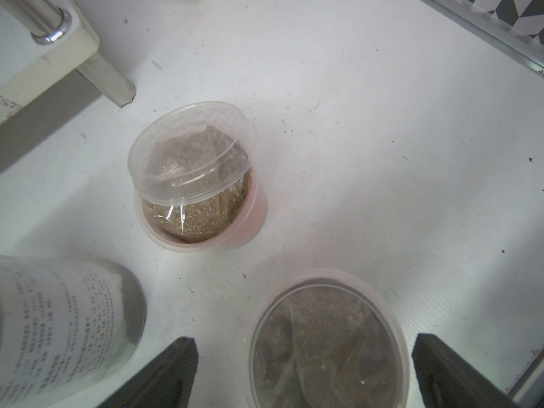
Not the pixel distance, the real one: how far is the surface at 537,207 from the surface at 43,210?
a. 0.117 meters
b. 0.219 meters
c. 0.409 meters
c
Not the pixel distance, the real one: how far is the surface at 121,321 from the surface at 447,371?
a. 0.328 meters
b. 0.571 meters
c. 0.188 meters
c
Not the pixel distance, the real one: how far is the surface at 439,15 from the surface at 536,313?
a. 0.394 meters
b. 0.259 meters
b
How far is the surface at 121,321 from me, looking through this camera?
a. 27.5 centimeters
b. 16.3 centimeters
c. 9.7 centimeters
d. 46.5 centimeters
b
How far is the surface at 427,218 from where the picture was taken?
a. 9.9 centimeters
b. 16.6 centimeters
b
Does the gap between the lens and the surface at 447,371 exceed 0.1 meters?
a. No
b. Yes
a
